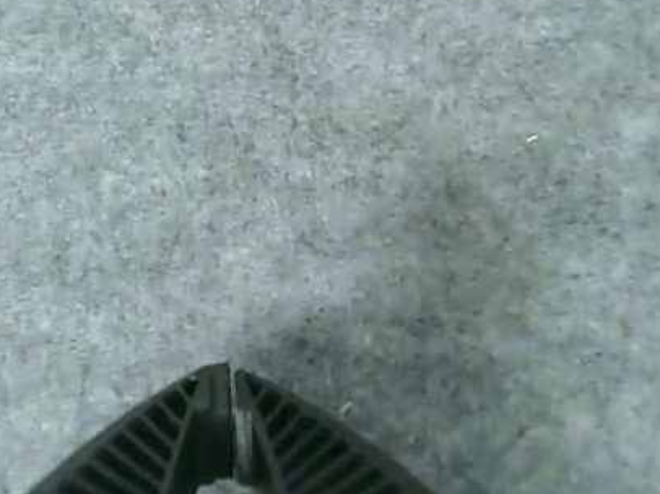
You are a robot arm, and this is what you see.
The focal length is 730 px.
> Please compute the straight-line distance between the point at (642,408) and the point at (106,132). I need it in centimetres.
14.8 centimetres.
> what is distance of the point at (106,132) to the camera
I need it in centimetres.
19.6 centimetres.
> How far does the camera sit from the point at (642,408) (centimetres)?
16.7 centimetres.
> How much extra distance from the camera does the point at (286,150) have compared with the point at (153,428) (centimetres)?
8.4 centimetres.
> The point at (377,160) is how far from the camera (centimetres)?
19.3 centimetres.
> From the camera, how far is the point at (342,350) (centimetres)?
17.1 centimetres.
> What's the camera depth reading for the point at (356,356) (centimetres)?
17.1 centimetres.
